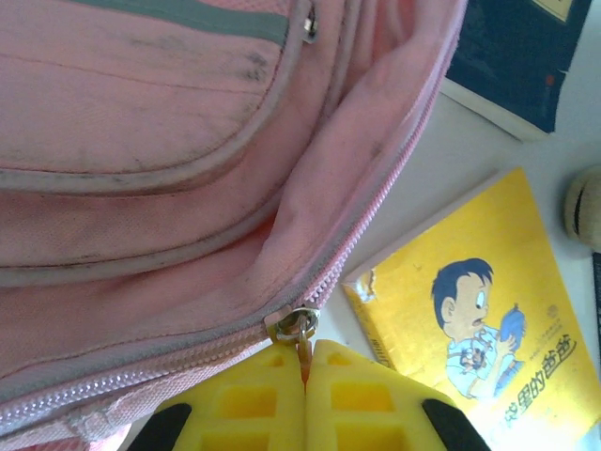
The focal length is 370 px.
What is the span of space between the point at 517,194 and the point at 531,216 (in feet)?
0.07

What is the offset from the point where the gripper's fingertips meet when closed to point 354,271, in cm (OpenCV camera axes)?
(2.8, -0.9, 11.2)

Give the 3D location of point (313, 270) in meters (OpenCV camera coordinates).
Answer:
(0.004, 0.014, 0.114)

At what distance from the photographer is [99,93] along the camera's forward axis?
0.472 ft

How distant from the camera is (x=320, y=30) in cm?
16.7

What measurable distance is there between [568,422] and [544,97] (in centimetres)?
23.5

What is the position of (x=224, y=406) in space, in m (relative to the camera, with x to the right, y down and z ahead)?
(-0.014, 0.033, 0.067)

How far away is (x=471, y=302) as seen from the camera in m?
0.23

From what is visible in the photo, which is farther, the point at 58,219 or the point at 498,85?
the point at 498,85

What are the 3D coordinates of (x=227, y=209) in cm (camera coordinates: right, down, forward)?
(-3.1, -0.7, 15.8)

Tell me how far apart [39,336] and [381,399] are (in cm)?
13.6

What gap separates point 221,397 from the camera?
6.7cm

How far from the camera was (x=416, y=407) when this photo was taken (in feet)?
0.20

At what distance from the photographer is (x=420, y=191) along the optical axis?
224mm

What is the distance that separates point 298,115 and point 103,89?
80mm

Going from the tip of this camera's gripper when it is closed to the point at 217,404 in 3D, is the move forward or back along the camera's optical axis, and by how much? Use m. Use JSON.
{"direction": "back", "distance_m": 0.029}

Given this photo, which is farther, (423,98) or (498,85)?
(498,85)

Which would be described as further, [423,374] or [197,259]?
[423,374]

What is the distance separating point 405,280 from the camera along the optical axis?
0.682ft

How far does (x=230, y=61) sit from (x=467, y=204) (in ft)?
0.52

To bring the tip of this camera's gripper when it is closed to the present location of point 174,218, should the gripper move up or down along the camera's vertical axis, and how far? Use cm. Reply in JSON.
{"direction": "up", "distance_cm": 3.8}

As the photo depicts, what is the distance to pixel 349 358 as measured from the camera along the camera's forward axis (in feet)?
0.26

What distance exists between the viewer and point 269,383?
0.234 feet

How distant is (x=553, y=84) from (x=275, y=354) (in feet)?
0.87

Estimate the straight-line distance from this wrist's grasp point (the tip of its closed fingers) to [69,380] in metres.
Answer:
0.07
